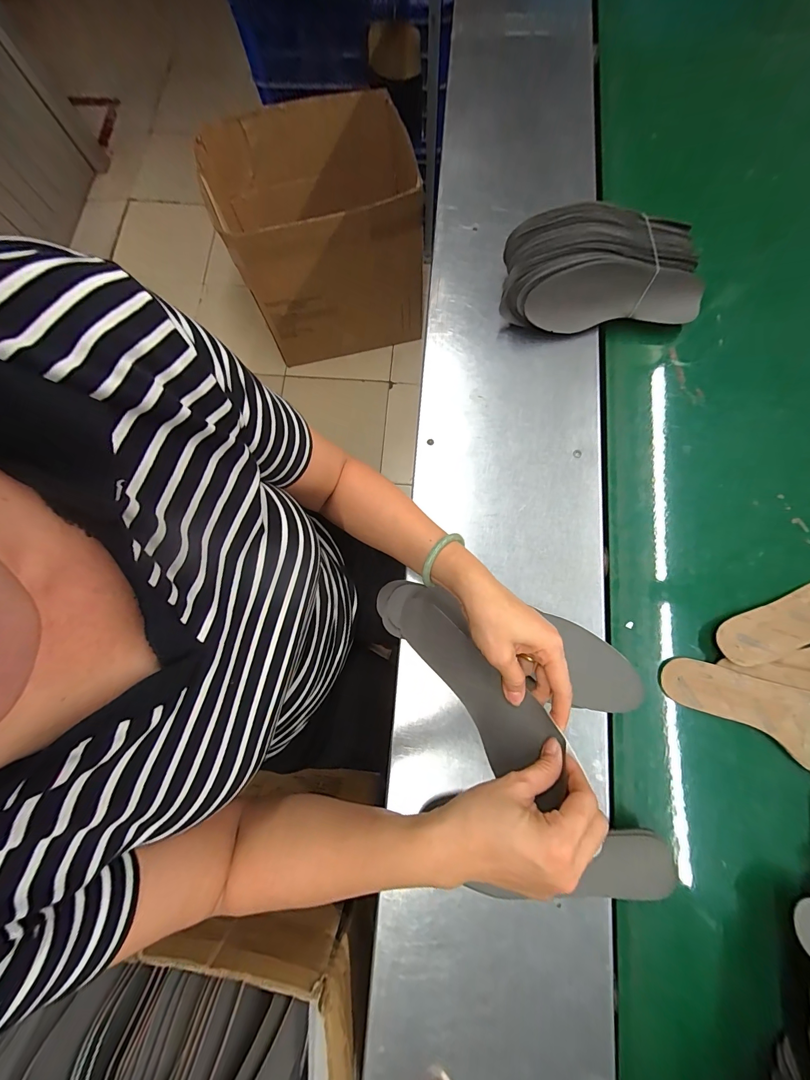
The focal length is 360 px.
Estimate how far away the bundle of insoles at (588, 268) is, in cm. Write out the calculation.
Edges: (500, 301), (703, 283)
True span ≈ 28.2 cm
Span in the image = √((703 − 500)² + (301 − 283)²) = 204 px
Distance = focal length × true span ÷ span in the image = 360 × 28.2 ÷ 204 = 49.8 cm
